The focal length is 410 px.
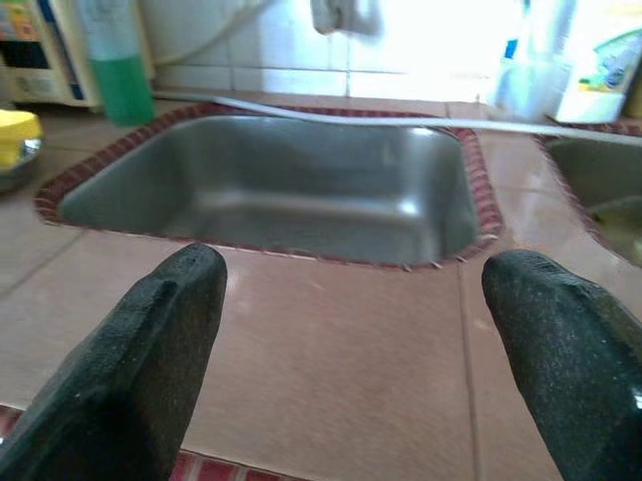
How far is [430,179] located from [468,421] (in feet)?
1.32

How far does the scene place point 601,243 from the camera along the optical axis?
0.971 feet

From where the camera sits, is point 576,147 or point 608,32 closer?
point 608,32

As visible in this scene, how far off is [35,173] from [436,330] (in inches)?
16.50

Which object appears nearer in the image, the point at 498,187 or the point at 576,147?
the point at 498,187

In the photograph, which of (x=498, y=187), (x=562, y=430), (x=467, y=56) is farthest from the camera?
(x=467, y=56)

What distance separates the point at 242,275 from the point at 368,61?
448 mm

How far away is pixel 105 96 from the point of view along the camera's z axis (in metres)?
0.51

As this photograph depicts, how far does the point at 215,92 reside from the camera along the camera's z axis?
650 mm

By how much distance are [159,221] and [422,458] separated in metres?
0.48

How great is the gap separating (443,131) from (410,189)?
3.81 inches

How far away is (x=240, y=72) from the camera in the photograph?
25.32 inches

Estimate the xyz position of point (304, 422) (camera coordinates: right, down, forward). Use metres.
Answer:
(-0.007, 0.085, 0.183)

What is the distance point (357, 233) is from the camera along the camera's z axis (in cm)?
59.0

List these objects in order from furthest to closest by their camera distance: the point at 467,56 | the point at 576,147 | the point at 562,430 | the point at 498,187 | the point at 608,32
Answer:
the point at 467,56 → the point at 576,147 → the point at 608,32 → the point at 498,187 → the point at 562,430

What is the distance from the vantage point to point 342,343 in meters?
0.22

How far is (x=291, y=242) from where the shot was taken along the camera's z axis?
0.58 m

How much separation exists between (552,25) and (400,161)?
0.25m

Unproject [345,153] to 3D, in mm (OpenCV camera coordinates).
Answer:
(36, -118, 583)

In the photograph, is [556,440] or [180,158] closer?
[556,440]

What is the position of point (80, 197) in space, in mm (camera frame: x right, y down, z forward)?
(-248, -39, 414)

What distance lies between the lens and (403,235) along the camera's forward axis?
0.57m

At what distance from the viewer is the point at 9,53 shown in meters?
0.51
